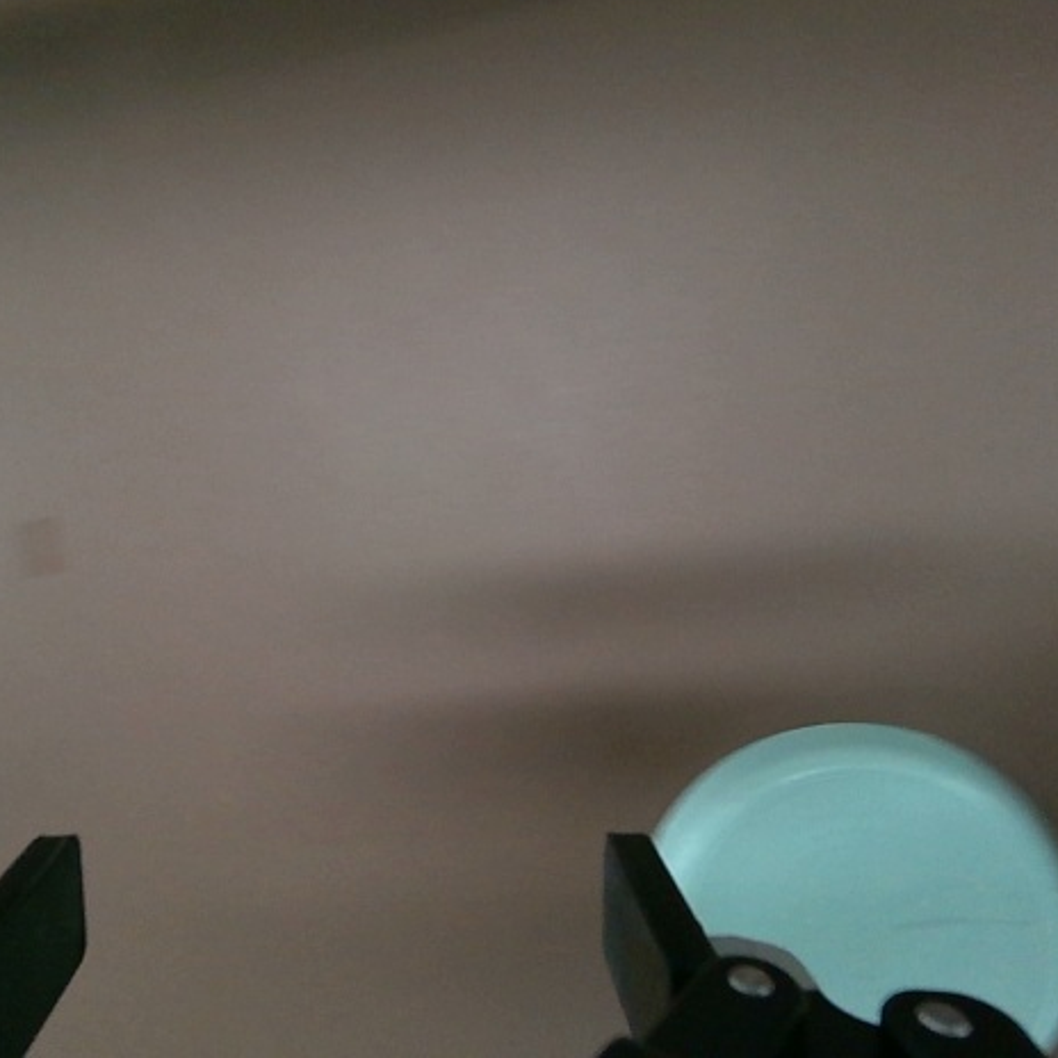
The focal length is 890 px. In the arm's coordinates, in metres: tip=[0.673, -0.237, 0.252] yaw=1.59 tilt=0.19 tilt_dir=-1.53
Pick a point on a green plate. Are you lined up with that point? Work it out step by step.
Green plate: pixel (869, 879)
Where the gripper would land: (484, 601)
Offset right in the image ≈ 0.165 m
Offset up in the image ≈ -0.112 m
Image right, in the arm's axes = (cos(yaw), sin(yaw)) = (cos(1.59), sin(1.59)) = (-0.019, 1.000)
Image up, in the arm's axes = (-sin(yaw), cos(yaw)) = (-1.000, -0.019)
Move = offset right · image right + offset up · image up = 0.165 · (-0.019, 1.000) + (-0.112) · (-1.000, -0.019) = (0.109, 0.167) m
Target = tip + move = (0.673, -0.237) + (0.109, 0.167) = (0.782, -0.070) m
Length of the move = √(0.109² + 0.167²) = 0.199 m
Lined up (within 0.02 m)? 0.199 ≥ 0.02, so no
